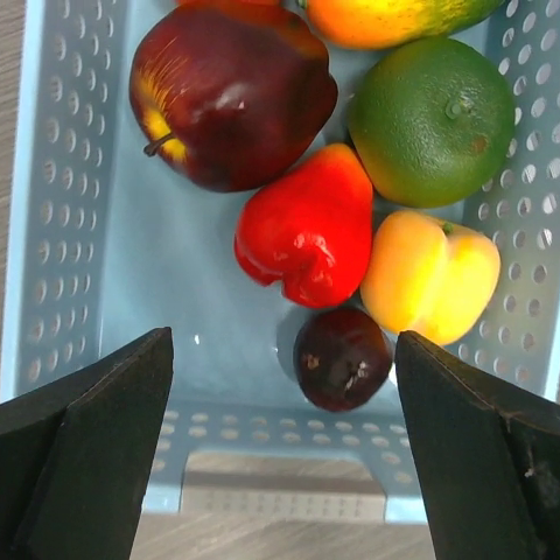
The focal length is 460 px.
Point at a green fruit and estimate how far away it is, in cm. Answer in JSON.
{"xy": [432, 120], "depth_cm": 19.6}
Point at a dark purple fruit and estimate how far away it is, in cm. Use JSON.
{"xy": [340, 358], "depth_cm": 21.2}
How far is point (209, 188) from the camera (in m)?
0.20
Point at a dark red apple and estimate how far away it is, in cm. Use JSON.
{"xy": [226, 95], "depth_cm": 16.4}
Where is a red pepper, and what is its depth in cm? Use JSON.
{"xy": [307, 228], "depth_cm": 18.8}
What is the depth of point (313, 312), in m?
0.25
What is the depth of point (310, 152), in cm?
23.3
